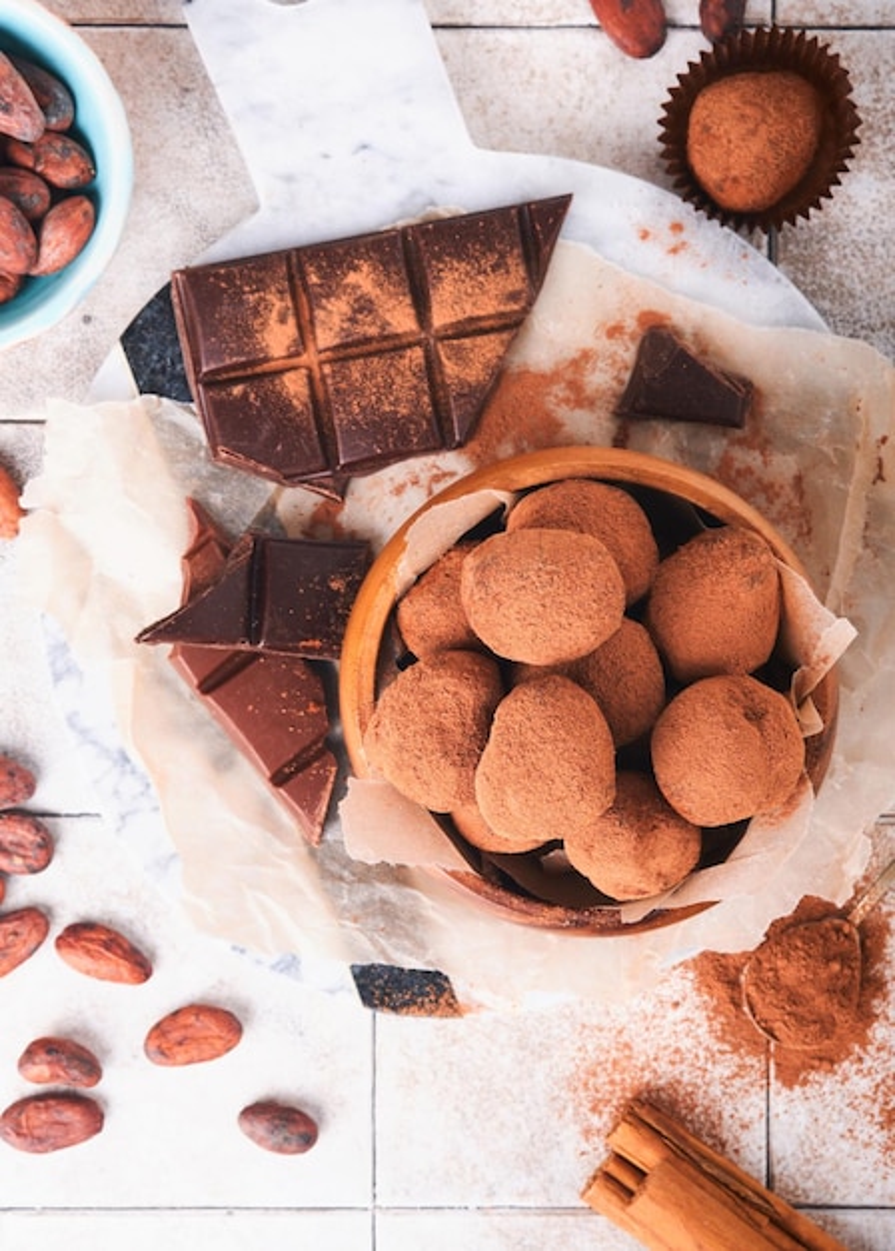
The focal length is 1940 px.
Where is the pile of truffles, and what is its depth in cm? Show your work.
Location: (592, 688)
Endpoints: (384, 688), (788, 700)
Span in the image = sqrt((788 - 384)**2 + (700 - 688)**2) = 404 px
Real span ~ 8.5 cm
Distance = focal length * real span / span in the image = 1940 * 8.5 / 404 = 40.8 cm
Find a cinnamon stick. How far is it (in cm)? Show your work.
Location: (690, 1194)
Endpoints: (608, 1160), (844, 1250)
Span in the image = sqrt((844 - 608)**2 + (1250 - 1160)**2) = 253 px
Real span ~ 7.0 cm
Distance = focal length * real span / span in the image = 1940 * 7.0 / 253 = 53.7 cm
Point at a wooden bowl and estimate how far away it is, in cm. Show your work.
Location: (520, 480)
Endpoints: (464, 892), (620, 452)
Span in the image = sqrt((620 - 464)**2 + (892 - 452)**2) = 467 px
Real span ~ 10.4 cm
Distance = focal length * real span / span in the image = 1940 * 10.4 / 467 = 43.2 cm
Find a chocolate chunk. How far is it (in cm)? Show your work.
Location: (360, 340)
Endpoints: (196, 404), (552, 252)
Span in the image = sqrt((552 - 196)**2 + (404 - 252)**2) = 387 px
Real span ~ 9.8 cm
Distance = focal length * real span / span in the image = 1940 * 9.8 / 387 = 49.1 cm
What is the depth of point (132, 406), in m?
0.50
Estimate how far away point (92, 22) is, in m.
0.51
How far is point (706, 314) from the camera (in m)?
0.49
